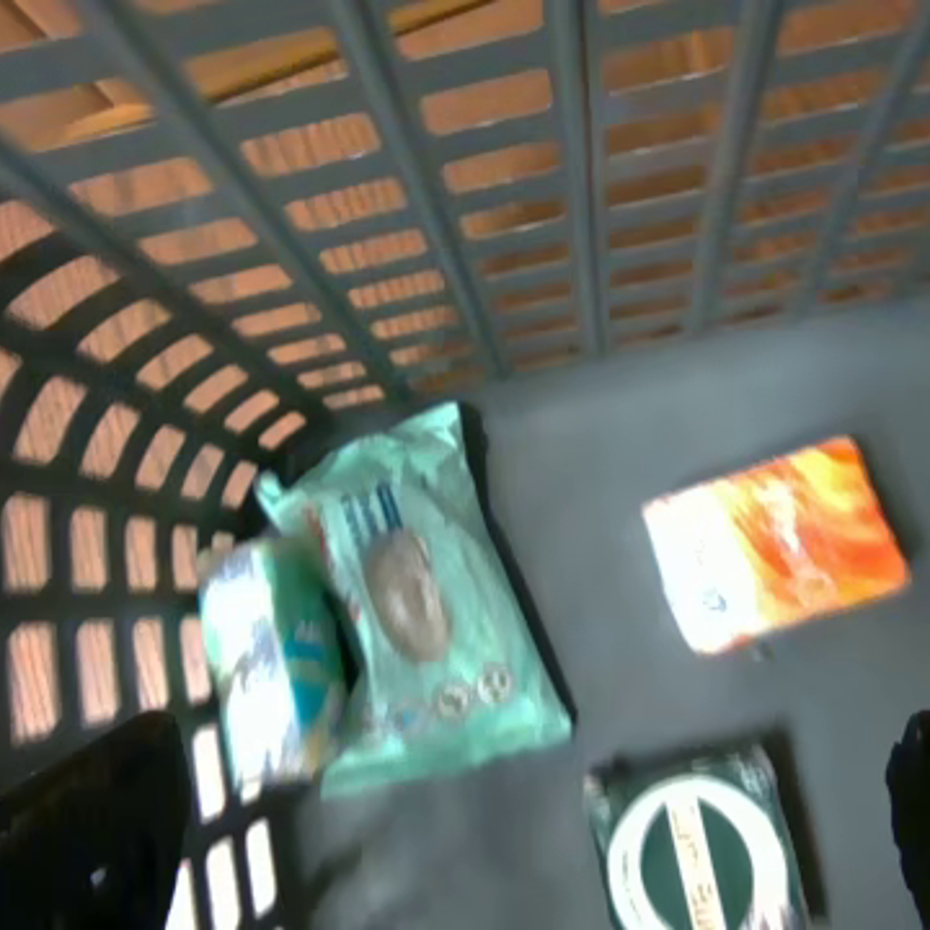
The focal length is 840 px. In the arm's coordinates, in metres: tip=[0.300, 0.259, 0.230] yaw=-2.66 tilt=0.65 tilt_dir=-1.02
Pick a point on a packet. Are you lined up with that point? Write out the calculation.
Packet: at (455, 706)
Going straight down, the gripper lands at: (558, 672)
Offset right in the image ≈ -0.033 m
Offset up in the image ≈ -0.010 m
Image right, in the arm's axes = (cos(yaw), sin(yaw)) = (cos(-2.66), sin(-2.66)) = (-0.886, -0.463)
Image up, in the arm's axes = (-sin(yaw), cos(yaw)) = (0.463, -0.886)
Move = offset right × image right + offset up × image up = -0.033 × (-0.886, -0.463) + (-0.010) × (0.463, -0.886) = (0.025, 0.024) m
Target = tip + move = (0.300, 0.259) + (0.025, 0.024) = (0.325, 0.283) m
Distance to move = √(0.025² + 0.024²) = 0.035 m
Lined up (within 0.02 m)? 0.035 ≥ 0.02, so no
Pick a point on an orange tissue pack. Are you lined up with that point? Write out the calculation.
Orange tissue pack: at (776, 551)
Going straight down, the gripper lands at: (558, 672)
Offset right in the image ≈ 0.075 m
Offset up in the image ≈ 0.042 m
Image right, in the arm's axes = (cos(yaw), sin(yaw)) = (cos(-2.66), sin(-2.66)) = (-0.886, -0.463)
Image up, in the arm's axes = (-sin(yaw), cos(yaw)) = (0.463, -0.886)
Move = offset right × image right + offset up × image up = 0.075 × (-0.886, -0.463) + 0.042 × (0.463, -0.886) = (-0.047, -0.072) m
Target = tip + move = (0.300, 0.259) + (-0.047, -0.072) = (0.253, 0.187) m
Distance to move = √((-0.047)² + (-0.072)²) = 0.086 m
Lined up (within 0.02 m)? 0.086 ≥ 0.02, so no
